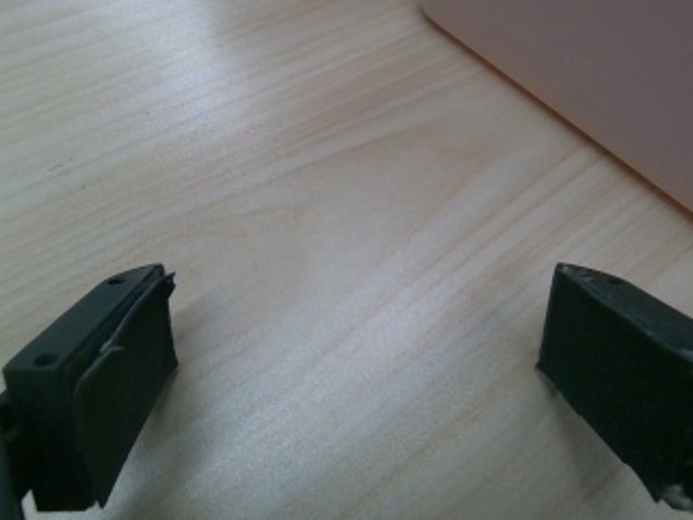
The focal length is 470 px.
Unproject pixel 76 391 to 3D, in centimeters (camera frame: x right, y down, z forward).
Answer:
(-3.5, 1.7, 5.8)

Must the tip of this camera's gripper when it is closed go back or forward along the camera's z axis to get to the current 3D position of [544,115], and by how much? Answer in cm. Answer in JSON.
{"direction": "forward", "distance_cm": 3.0}

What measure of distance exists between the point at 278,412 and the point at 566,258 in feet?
0.260

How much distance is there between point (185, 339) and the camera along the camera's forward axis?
0.103 meters

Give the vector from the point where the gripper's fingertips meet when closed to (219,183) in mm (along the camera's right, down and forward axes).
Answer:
(-35, -28, 10)

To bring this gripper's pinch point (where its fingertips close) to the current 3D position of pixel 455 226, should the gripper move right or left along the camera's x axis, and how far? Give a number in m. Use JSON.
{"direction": "right", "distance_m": 0.027}

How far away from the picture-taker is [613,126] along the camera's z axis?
128 mm

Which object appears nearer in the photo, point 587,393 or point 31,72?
point 587,393

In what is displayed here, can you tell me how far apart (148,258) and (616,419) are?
100 mm

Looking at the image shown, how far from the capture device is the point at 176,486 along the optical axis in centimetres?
8.9

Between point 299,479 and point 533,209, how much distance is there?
8.9 cm

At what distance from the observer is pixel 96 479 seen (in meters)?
0.063

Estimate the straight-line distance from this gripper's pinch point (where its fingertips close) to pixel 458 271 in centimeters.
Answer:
2.6

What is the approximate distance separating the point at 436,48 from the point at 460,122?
3.3cm

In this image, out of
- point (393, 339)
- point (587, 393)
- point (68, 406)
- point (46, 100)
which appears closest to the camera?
point (68, 406)

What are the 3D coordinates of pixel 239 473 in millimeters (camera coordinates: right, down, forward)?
(-21, 42, 91)

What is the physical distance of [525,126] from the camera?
0.464ft

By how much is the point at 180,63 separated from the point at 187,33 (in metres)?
0.015

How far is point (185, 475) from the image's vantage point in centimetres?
9.0

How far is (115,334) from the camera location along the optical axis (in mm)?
68

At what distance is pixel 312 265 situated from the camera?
0.374ft

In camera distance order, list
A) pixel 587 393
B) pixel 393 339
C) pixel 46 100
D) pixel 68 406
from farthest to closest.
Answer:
pixel 46 100 → pixel 393 339 → pixel 587 393 → pixel 68 406

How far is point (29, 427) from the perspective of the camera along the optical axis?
5.8 cm

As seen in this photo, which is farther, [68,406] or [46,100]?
[46,100]

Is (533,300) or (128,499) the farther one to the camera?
(533,300)

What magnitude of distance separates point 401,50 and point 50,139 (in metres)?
0.111

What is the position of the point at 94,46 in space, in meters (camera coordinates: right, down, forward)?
(-0.082, -0.069, 0.146)
